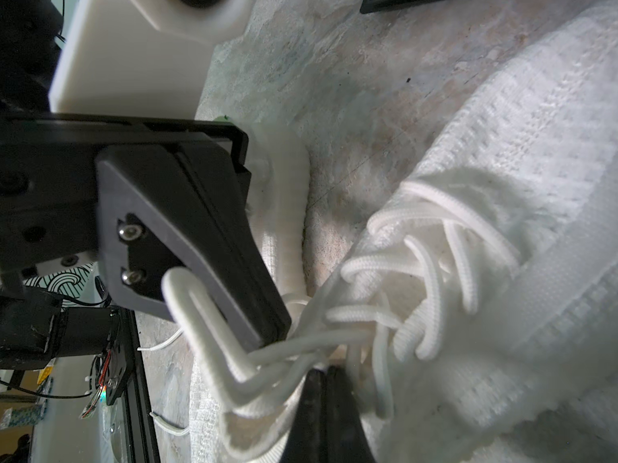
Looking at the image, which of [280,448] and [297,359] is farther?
[280,448]

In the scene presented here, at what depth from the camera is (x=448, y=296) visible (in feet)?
0.28

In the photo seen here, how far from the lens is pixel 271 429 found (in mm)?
86

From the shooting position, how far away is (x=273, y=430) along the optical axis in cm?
8.6

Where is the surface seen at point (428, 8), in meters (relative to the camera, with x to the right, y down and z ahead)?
(0.077, -0.134, 0.169)

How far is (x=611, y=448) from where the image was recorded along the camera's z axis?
84 millimetres

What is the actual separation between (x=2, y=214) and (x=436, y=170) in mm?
147

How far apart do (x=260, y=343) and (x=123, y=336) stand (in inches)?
15.51

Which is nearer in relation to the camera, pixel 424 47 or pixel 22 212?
pixel 22 212

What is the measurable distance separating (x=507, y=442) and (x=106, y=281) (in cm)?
17.6

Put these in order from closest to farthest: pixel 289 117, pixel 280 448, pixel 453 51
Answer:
pixel 280 448 → pixel 453 51 → pixel 289 117

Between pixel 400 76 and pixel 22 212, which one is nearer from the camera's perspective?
pixel 22 212

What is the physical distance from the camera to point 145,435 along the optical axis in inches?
12.26

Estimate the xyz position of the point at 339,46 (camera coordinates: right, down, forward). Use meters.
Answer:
(0.026, -0.144, 0.222)

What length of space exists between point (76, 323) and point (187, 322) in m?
0.44

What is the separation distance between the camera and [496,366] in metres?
0.08

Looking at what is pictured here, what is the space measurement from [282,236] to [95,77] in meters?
0.12

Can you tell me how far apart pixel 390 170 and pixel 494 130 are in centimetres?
7.2

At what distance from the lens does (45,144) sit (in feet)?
0.29

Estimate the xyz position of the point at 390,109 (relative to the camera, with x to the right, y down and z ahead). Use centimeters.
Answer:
(5.4, -7.4, 17.3)

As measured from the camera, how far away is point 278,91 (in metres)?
0.28

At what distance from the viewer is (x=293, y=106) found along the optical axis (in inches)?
9.84

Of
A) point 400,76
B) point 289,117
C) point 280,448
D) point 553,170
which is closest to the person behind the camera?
point 553,170
